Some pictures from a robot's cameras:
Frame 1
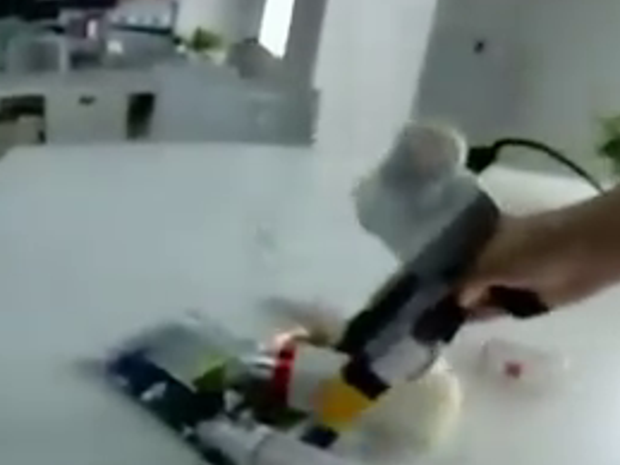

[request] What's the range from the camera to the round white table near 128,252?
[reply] The camera is 22.0 inches from the round white table near 128,252.
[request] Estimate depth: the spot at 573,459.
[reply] Approximately 12.4 inches.
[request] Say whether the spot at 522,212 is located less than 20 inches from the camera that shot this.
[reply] No
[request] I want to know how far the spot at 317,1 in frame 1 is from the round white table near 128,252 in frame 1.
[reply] 101.1 inches or so.
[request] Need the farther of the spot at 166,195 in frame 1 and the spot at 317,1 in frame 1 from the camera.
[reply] I'd go with the spot at 317,1 in frame 1.
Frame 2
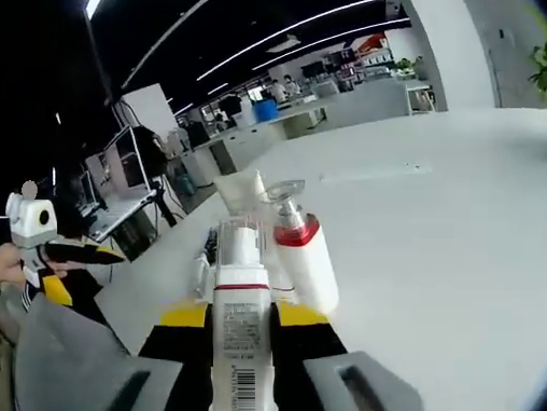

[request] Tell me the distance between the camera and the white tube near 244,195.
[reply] I'd estimate 8.8 inches.
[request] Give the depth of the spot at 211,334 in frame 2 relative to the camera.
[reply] I'd estimate 3.4 inches.
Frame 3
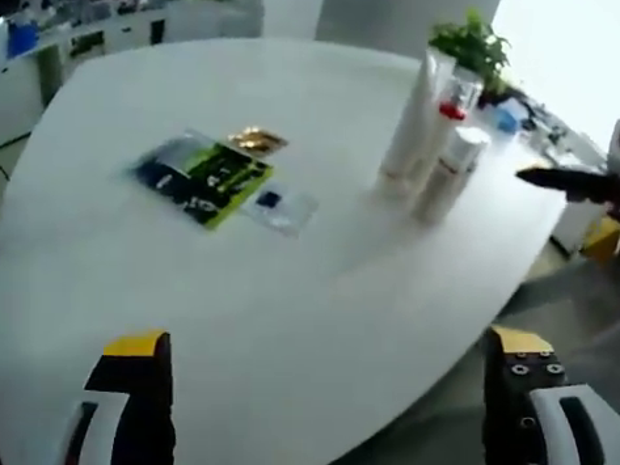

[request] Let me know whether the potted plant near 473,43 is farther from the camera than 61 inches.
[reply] No
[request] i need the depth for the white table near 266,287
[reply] About 8.9 inches.
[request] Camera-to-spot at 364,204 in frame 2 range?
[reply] Roughly 16.8 inches from the viewpoint.
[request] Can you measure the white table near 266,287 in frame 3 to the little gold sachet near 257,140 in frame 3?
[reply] Straight line: 9.0 inches.
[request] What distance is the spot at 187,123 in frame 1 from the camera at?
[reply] Estimated at 49.3 inches.
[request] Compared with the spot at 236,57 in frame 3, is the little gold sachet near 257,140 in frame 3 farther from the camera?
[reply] No
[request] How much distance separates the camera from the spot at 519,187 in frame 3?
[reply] Somewhere near 18.5 inches.
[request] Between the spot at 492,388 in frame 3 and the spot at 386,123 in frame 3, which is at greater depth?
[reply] The spot at 386,123 in frame 3 is further away.
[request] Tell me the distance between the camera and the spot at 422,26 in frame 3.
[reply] The depth is 77.0 inches.
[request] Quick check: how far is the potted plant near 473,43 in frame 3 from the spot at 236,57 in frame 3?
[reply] Close to 33.3 inches.
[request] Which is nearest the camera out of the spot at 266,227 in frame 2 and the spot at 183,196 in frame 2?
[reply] The spot at 266,227 in frame 2 is nearer the lens.
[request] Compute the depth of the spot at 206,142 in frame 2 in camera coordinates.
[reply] 131.4 inches from the camera.
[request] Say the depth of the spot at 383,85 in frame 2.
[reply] Around 38.2 inches.
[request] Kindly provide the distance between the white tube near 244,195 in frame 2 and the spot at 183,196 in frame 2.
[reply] Just about 143.8 inches.
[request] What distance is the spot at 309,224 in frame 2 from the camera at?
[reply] I'd say 8.1 inches.
